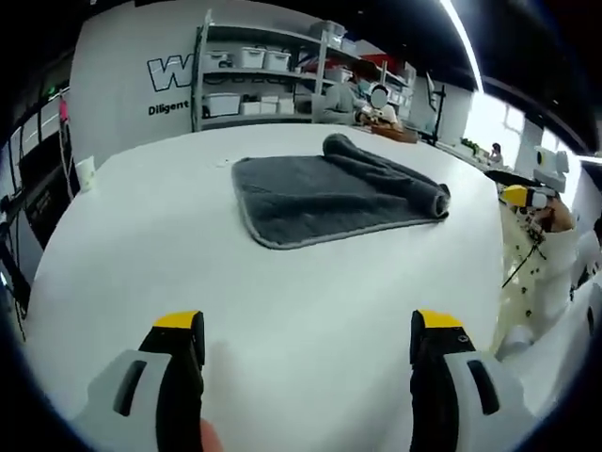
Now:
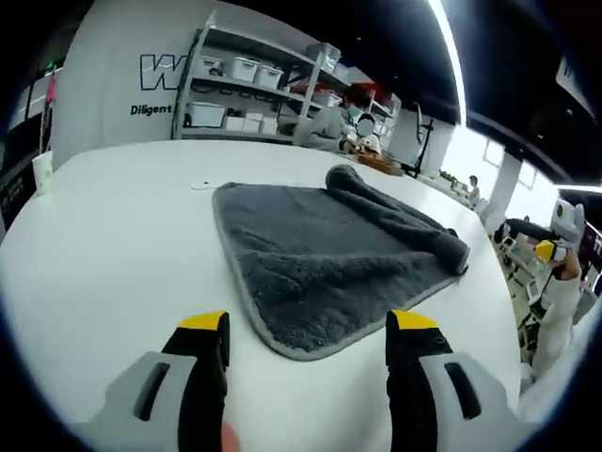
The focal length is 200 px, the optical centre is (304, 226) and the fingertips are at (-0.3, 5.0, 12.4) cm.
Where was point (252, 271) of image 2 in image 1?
[255, 204]
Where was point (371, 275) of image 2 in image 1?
[338, 207]
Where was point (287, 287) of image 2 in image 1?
[276, 212]
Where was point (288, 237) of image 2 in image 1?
[285, 188]
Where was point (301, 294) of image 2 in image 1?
[285, 216]
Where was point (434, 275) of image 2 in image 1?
[402, 214]
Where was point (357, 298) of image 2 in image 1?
[325, 220]
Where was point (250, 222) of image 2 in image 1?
[257, 181]
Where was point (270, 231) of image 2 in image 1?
[271, 185]
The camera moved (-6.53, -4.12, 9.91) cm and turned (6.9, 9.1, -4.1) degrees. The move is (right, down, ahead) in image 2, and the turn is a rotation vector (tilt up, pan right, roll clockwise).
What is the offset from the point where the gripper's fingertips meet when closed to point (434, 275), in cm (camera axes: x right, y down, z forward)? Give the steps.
Same point in image 1: (402, 214)
Lens distortion: too large to triangulate
Depth ≈ 23.1 cm
Right of the camera ≈ 18.2 cm
Down from the camera ≈ 6.8 cm
Offset = (right, down, depth) - fingertips = (18.2, 6.8, 23.1) - (-0.3, 5.0, 12.4) = (18.5, 1.8, 10.7) cm
Is that point where the fingertips would close? no
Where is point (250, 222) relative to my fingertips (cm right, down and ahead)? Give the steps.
Same point in image 1: (257, 181)
Lens distortion: small
Without the rotation = (257, 181) rotated by (-6.9, -9.1, 4.1) degrees = (226, 200)
Disparity in x = 226 - 250 = -24 px
Pixels from centre = 226 - 304 = -78 px
Depth = (focal length × move right - pixels from centre × move ahead) / disparity = (200 × (-6.53) - (-78) × 9.91) / (-24) = (-1306 - (-772.98)) / (-24) = -533.02 / (-24) = 22.2 cm
Right of the camera ≈ -6.1 cm
Down from the camera ≈ -0.5 cm
Offset = (right, down, depth) - fingertips = (-6.1, -0.5, 22.2) - (-0.3, 5.0, 12.4) = (-5.8, -5.5, 9.8) cm
Is that point where the fingertips would close? no
